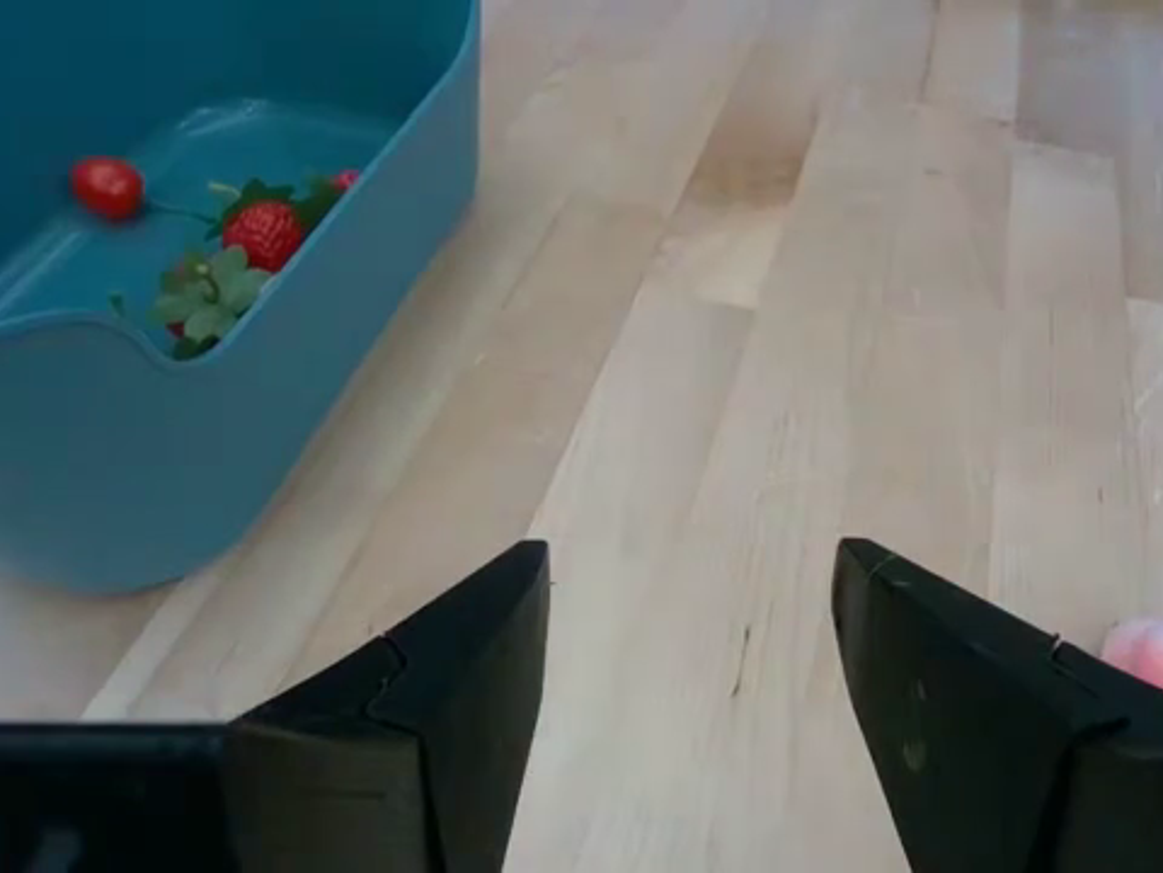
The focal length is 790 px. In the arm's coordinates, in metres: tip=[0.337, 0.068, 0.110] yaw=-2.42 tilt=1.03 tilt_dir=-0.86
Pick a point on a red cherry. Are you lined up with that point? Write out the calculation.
Red cherry: at (107, 180)
Spot straight below the gripper: (646, 809)
Error right in the image ~ -0.218 m
Error up in the image ~ 0.229 m
Image right, in the arm's axes = (cos(yaw), sin(yaw)) = (cos(-2.42), sin(-2.42)) = (-0.751, -0.661)
Image up, in the arm's axes = (-sin(yaw), cos(yaw)) = (0.661, -0.751)
Move = error right * image right + error up * image up = -0.218 * (-0.751, -0.661) + 0.229 * (0.661, -0.751) = (0.315, -0.028) m
New position = tip + move = (0.337, 0.068) + (0.315, -0.028) = (0.652, 0.040) m
Length of the move = sqrt(0.315**2 + (-0.028)**2) = 0.316 m
Lined up (within 0.02 m)? 0.316 >= 0.02, so no
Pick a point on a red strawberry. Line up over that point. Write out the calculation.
Red strawberry: at (262, 229)
Spot straight below the gripper: (646, 809)
Error right in the image ~ -0.140 m
Error up in the image ~ 0.188 m
Image right, in the arm's axes = (cos(yaw), sin(yaw)) = (cos(-2.42), sin(-2.42)) = (-0.751, -0.661)
Image up, in the arm's axes = (-sin(yaw), cos(yaw)) = (0.661, -0.751)
Move = error right * image right + error up * image up = -0.140 * (-0.751, -0.661) + 0.188 * (0.661, -0.751) = (0.229, -0.049) m
New position = tip + move = (0.337, 0.068) + (0.229, -0.049) = (0.566, 0.019) m
Length of the move = sqrt(0.229**2 + (-0.049)**2) = 0.234 m
Lined up before moving (within 0.02 m)? 0.234 >= 0.02, so no
